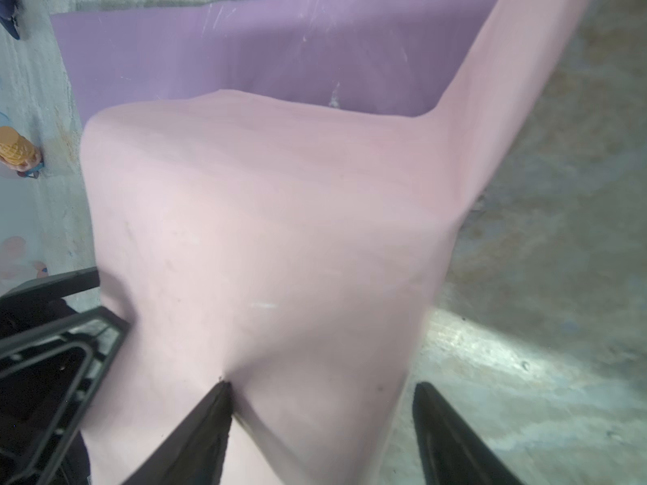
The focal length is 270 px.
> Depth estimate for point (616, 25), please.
3.1 in
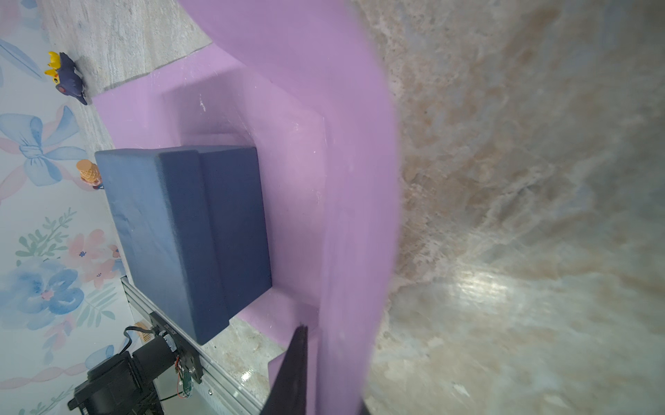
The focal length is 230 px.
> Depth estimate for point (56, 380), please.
22.4 in
